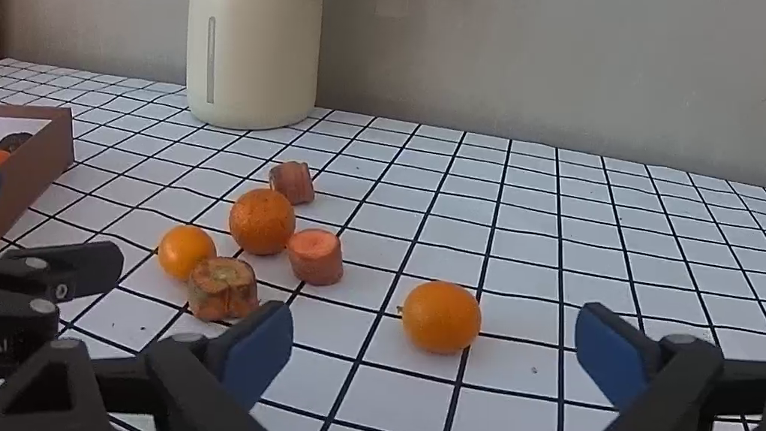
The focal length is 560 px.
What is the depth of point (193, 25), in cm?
48.0
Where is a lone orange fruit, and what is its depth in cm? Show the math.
Position in the image: (442, 316)
Endpoints: (401, 318), (481, 318)
Size in the image = 481 − 401 = 80 px
Actual size ≈ 3.7 cm
Depth = focal length × actual size ÷ size in the image = 560 × 3.7 ÷ 80 = 25.9 cm
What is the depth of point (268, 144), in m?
0.482
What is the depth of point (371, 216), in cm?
38.3
